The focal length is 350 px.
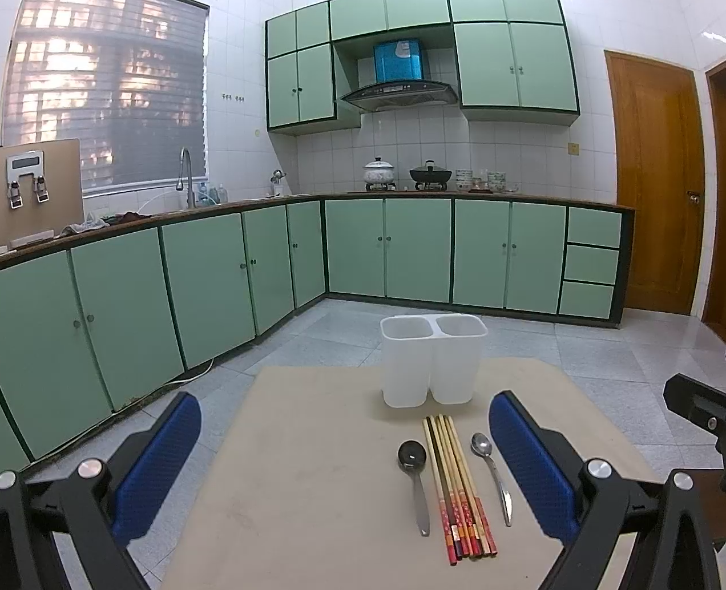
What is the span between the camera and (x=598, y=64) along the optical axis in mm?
1795

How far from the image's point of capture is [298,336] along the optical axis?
2.03 metres

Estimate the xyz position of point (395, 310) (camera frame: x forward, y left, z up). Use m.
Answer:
(2.412, -0.222, -0.107)

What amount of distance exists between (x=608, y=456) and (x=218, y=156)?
256.4cm

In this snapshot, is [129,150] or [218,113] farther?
[218,113]

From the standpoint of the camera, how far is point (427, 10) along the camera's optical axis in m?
1.81

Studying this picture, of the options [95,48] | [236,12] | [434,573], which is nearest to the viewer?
[434,573]

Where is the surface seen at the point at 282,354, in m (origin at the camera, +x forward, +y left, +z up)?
(1.812, 0.424, -0.317)

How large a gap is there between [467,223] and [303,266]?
44.05 inches

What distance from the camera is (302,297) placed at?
238.2 centimetres

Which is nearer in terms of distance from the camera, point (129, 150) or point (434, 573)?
point (434, 573)

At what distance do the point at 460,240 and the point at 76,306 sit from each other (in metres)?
2.10

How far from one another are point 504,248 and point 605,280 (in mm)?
719

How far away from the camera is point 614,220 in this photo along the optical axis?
67.46 inches

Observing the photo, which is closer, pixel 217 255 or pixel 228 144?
pixel 217 255

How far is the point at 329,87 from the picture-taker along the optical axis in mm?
2292

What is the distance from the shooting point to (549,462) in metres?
0.07

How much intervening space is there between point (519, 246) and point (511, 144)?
90.9cm

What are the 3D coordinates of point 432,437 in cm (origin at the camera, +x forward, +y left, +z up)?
(43.7, -9.5, -19.1)

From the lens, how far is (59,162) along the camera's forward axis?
3.075 ft

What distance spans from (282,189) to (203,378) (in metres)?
1.78

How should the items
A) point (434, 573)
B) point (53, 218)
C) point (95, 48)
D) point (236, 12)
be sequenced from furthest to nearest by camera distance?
point (236, 12) → point (95, 48) → point (53, 218) → point (434, 573)

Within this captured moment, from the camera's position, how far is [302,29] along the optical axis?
7.196 ft
